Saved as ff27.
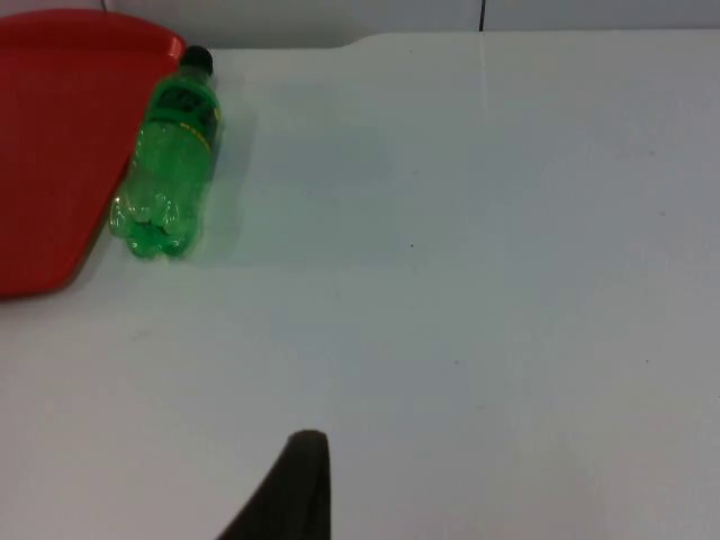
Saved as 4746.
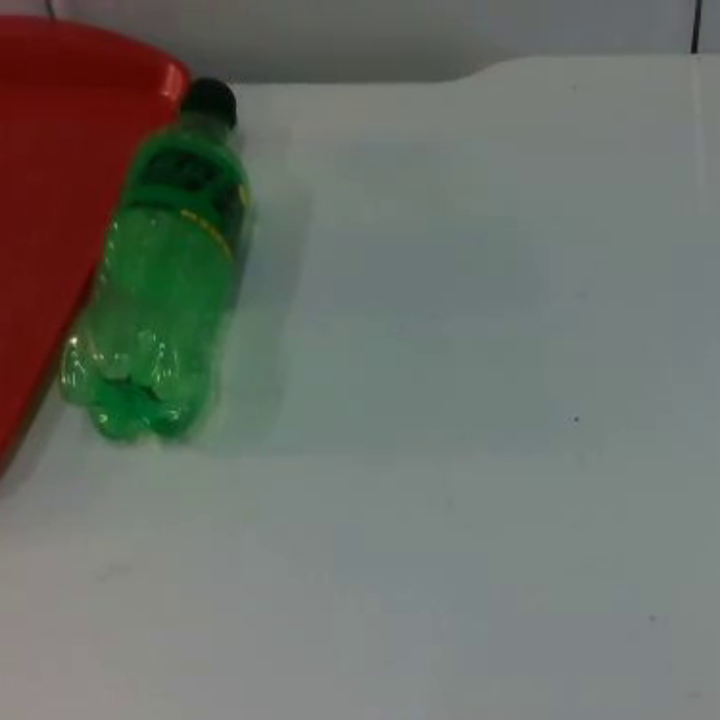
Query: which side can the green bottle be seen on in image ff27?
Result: left
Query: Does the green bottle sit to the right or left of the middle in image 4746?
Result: left
